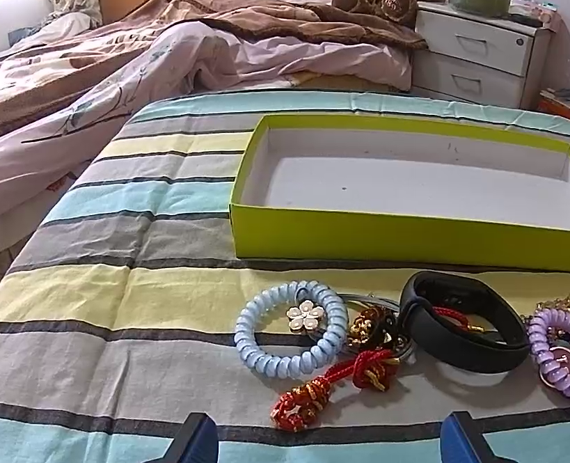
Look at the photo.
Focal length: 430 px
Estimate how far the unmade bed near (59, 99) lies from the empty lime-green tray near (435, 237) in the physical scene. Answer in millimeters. About 834 mm
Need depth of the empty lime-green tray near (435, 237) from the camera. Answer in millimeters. About 225 mm
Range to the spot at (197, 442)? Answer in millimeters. About 96 mm
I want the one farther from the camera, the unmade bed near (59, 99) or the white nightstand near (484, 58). The white nightstand
